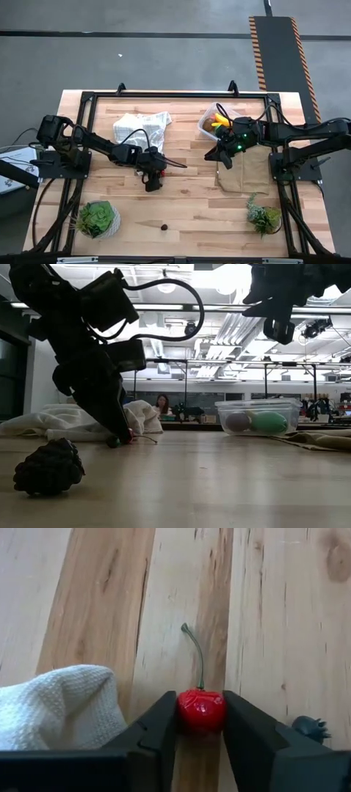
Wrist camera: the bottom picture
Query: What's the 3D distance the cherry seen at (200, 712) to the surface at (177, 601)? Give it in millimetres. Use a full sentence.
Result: The segment joining the cherry seen at (200, 712) and the surface at (177, 601) has a length of 58 mm.
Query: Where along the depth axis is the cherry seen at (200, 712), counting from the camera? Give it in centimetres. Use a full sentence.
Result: The cherry seen at (200, 712) appears at a camera distance of 9.2 cm.
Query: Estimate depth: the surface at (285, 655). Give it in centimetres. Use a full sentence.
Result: From the lens, the surface at (285, 655) is about 11.9 cm away.
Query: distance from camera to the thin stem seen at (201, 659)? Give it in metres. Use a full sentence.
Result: The thin stem seen at (201, 659) appears at a camera distance of 0.114 m.
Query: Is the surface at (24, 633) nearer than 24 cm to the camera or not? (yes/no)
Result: Yes
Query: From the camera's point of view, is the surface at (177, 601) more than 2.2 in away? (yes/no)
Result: Yes
